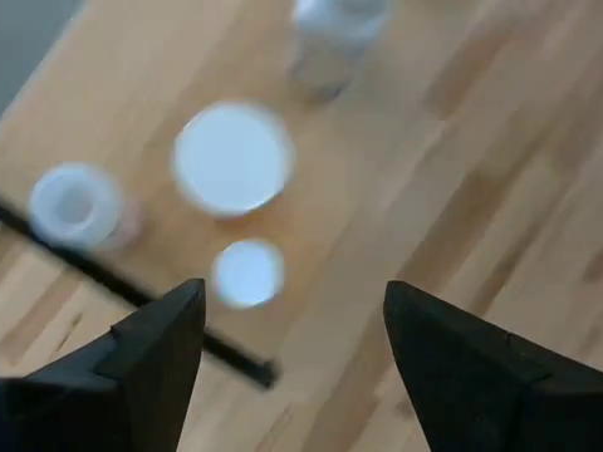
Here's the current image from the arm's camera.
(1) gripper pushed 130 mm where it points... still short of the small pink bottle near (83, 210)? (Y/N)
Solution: N
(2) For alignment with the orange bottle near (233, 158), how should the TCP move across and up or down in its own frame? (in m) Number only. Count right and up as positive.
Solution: (-0.023, 0.027)
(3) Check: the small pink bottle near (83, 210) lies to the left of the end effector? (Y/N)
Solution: Y
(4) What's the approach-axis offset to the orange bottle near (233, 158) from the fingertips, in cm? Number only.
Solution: 6.1
